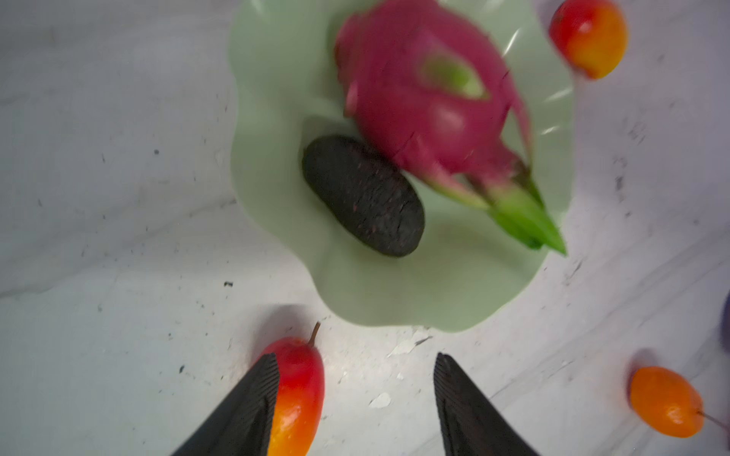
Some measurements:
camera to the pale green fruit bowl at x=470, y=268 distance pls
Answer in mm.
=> 179
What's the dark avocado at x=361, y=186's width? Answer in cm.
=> 4.7
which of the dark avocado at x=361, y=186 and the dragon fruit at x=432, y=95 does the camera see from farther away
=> dark avocado
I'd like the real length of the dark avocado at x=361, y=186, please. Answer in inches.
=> 3.5
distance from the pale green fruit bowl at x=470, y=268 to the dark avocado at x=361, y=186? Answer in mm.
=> 96
